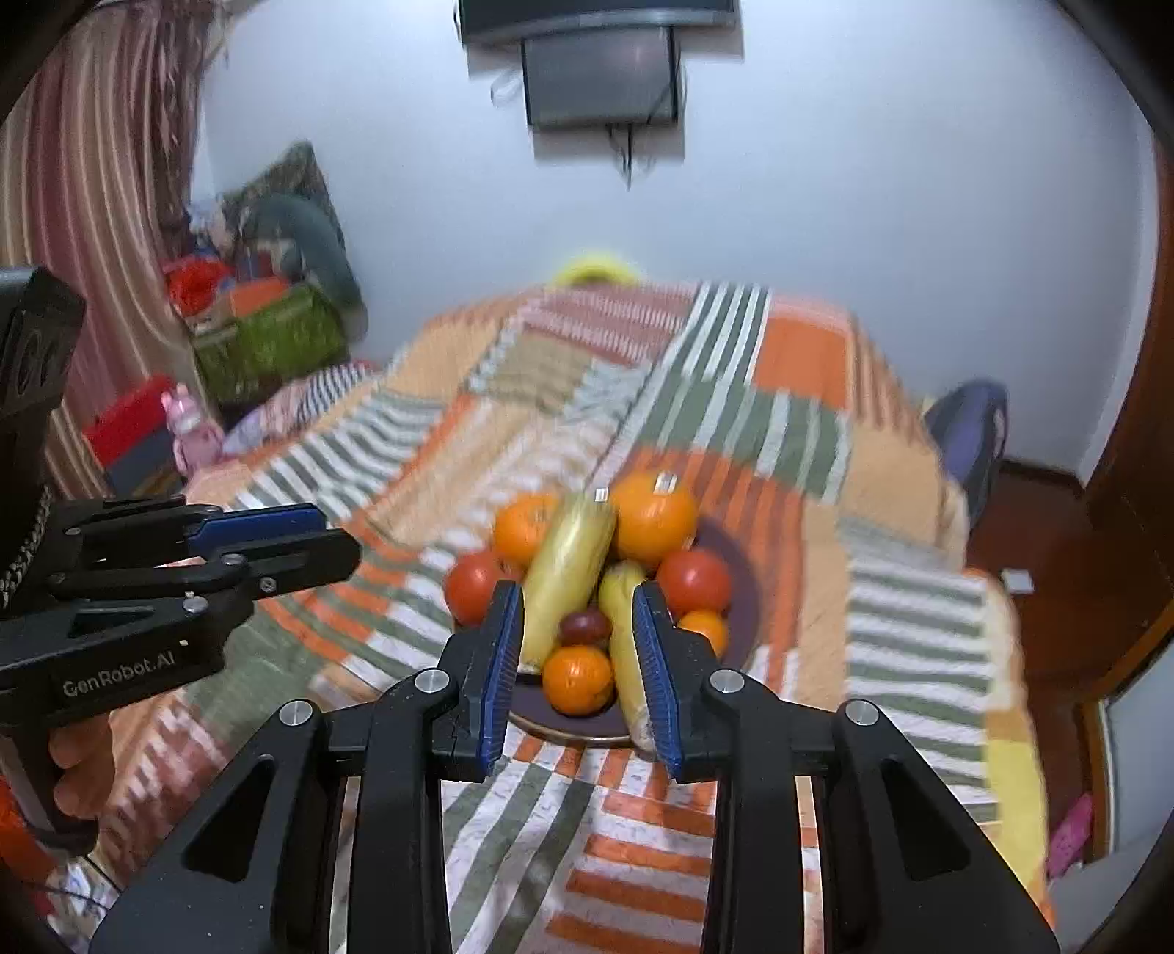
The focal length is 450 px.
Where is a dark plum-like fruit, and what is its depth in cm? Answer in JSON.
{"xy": [585, 626], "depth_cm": 22.8}
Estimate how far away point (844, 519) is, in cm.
35.3
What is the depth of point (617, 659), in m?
0.212
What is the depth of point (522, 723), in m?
0.223
